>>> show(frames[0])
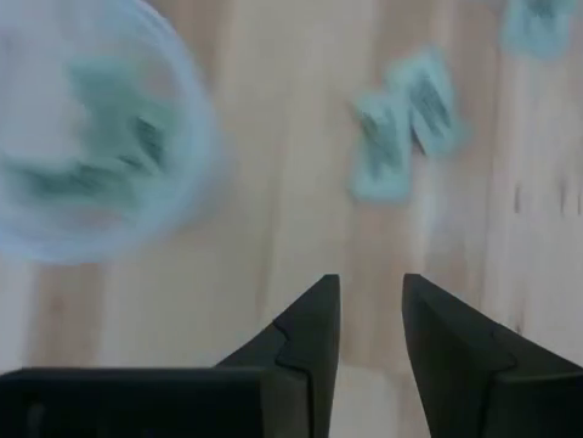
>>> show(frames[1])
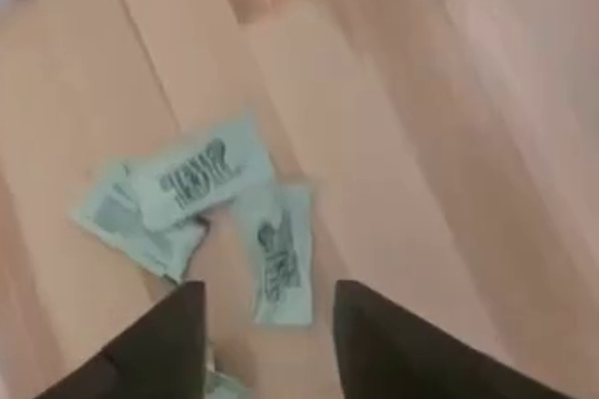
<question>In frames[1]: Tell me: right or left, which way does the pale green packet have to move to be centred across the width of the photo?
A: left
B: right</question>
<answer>B</answer>
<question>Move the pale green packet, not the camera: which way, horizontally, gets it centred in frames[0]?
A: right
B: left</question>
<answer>B</answer>
